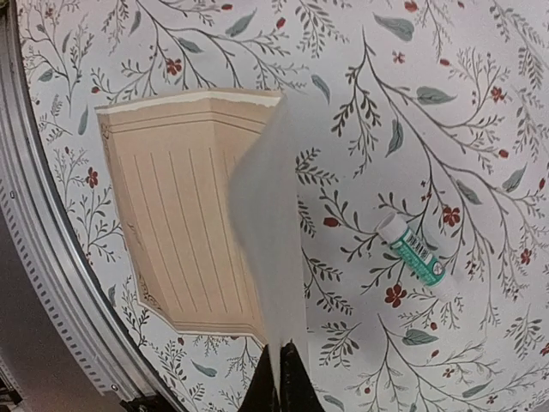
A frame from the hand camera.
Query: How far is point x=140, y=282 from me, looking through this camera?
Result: 24.1 cm
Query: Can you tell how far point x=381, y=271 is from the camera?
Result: 20.9 cm
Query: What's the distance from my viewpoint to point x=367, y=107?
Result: 19.5 cm
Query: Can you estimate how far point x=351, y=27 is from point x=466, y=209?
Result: 16.3 cm
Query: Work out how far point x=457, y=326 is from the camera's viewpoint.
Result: 20.4 cm
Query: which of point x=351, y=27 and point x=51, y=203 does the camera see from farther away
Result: point x=51, y=203
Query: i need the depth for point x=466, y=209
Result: 19.1 cm
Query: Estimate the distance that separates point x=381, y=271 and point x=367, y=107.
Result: 12.2 cm
